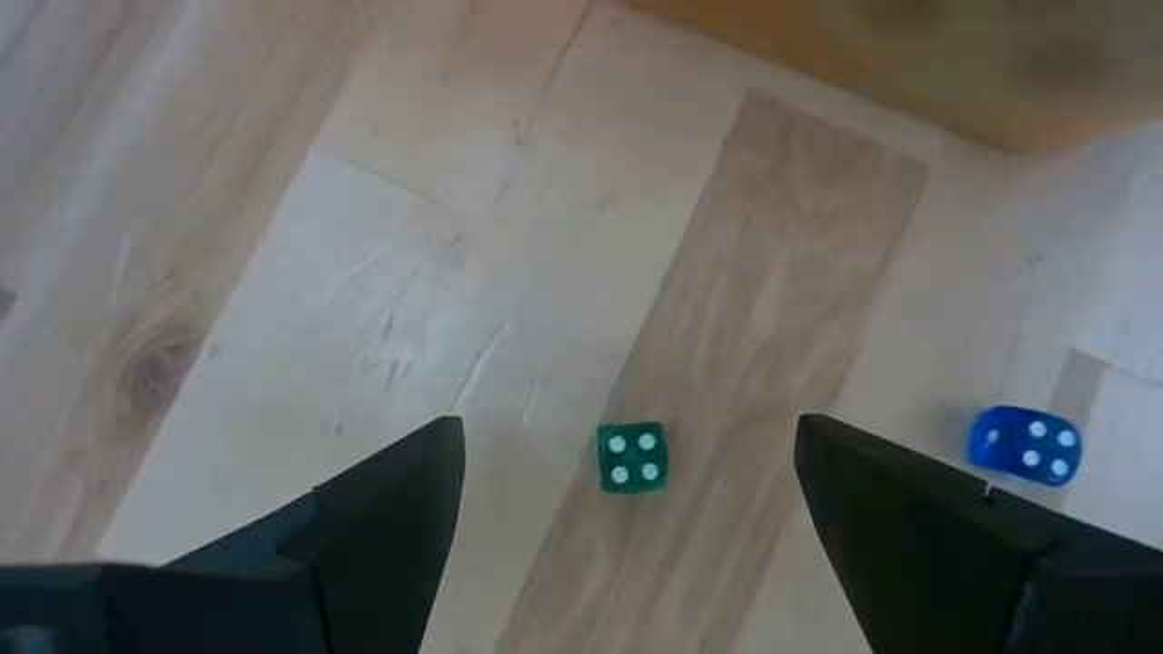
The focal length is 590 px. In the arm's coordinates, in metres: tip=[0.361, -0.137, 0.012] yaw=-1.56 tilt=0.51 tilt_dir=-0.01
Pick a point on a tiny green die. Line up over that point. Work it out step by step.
Tiny green die: pixel (631, 444)
Spot straight below the gripper: (636, 435)
Error right in the image ≈ 0.000 m
Error up in the image ≈ -0.002 m
Image right, in the arm's axes = (cos(yaw), sin(yaw)) = (cos(-1.56), sin(-1.56)) = (0.011, -1.000)
Image up, in the arm's axes = (-sin(yaw), cos(yaw)) = (1.000, 0.011)
Move = error right × image right + error up × image up = 0.000 × (0.011, -1.000) + (-0.002) × (1.000, 0.011) = (-0.002, 0.000) m
Goal = tip + move = (0.361, -0.137) + (-0.002, 0.000) = (0.359, -0.137) m
Distance to move = √((-0.002)² + 0.000²) = 0.002 m
Lined up already (within 0.02 m)? 0.002 < 0.02, so yes
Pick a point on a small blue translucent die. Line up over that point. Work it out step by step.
Small blue translucent die: pixel (1023, 442)
Spot straight below the gripper: (636, 435)
Error right in the image ≈ 0.078 m
Error up in the image ≈ -0.002 m
Image right, in the arm's axes = (cos(yaw), sin(yaw)) = (cos(-1.56), sin(-1.56)) = (0.011, -1.000)
Image up, in the arm's axes = (-sin(yaw), cos(yaw)) = (1.000, 0.011)
Move = error right × image right + error up × image up = 0.078 × (0.011, -1.000) + (-0.002) × (1.000, 0.011) = (-0.001, -0.078) m
Goal = tip + move = (0.361, -0.137) + (-0.001, -0.078) = (0.360, -0.215) m
Distance to move = √((-0.001)² + (-0.078)²) = 0.078 m
Lined up already (within 0.02 m)? 0.078 ≥ 0.02, so no
